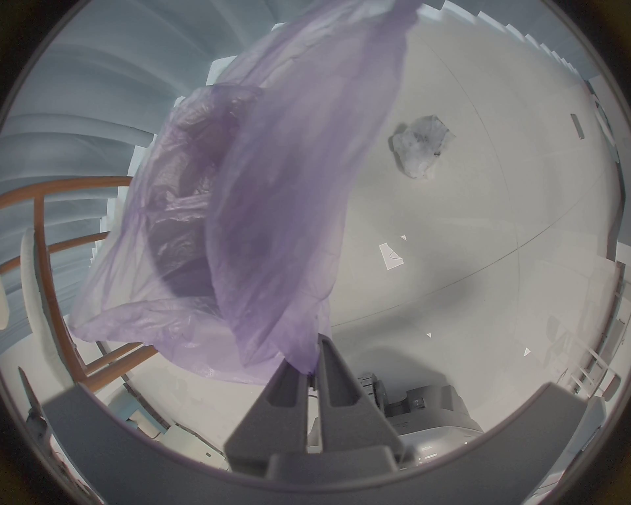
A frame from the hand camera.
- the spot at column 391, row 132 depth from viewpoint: 28.6 cm
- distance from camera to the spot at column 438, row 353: 36.5 cm
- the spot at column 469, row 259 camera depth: 30.3 cm
